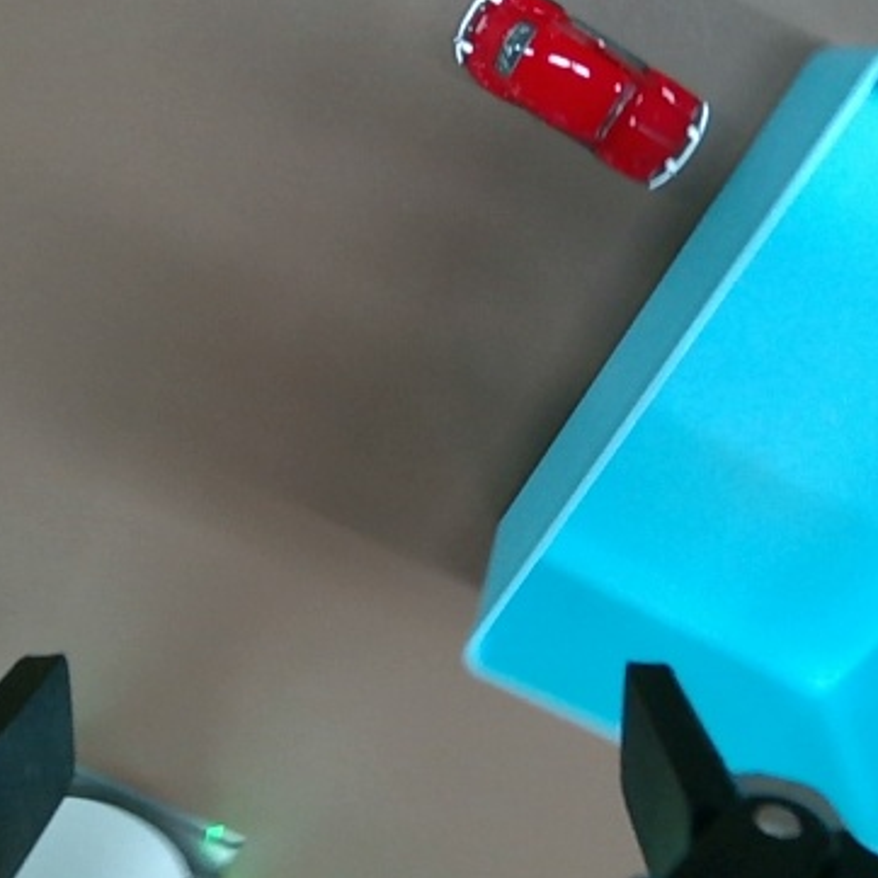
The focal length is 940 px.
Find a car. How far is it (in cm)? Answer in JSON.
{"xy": [539, 59], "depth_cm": 39.2}
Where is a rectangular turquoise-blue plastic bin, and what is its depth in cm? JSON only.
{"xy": [867, 483], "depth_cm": 48.8}
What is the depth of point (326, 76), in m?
0.438
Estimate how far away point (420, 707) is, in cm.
58.4
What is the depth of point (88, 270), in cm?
49.0
